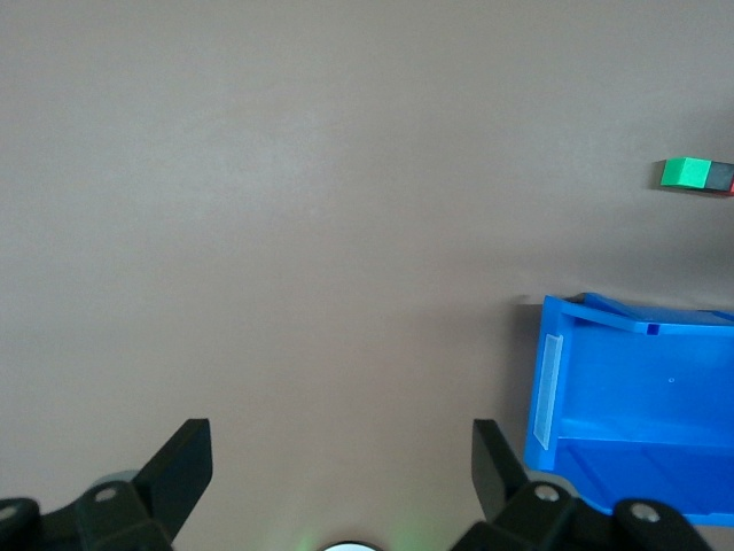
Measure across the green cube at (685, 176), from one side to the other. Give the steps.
Actual size ≈ 3.7 cm
Edges: (684, 188), (688, 157)
Size in pixels = √((688 - 684)² + (188 - 157)²) = 31 px
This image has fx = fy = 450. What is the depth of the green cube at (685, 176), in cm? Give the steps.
Distance from the camera = focal length · actual size / size in pixels = 450 · 3.7 / 31 = 53.7 cm
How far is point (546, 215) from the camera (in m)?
0.599
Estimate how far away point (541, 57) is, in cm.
56.2
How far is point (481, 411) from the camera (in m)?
0.654
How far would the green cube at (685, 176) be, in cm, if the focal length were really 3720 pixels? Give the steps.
Distance from the camera = focal length · actual size / size in pixels = 3720 · 3.7 / 31 = 444.0 cm
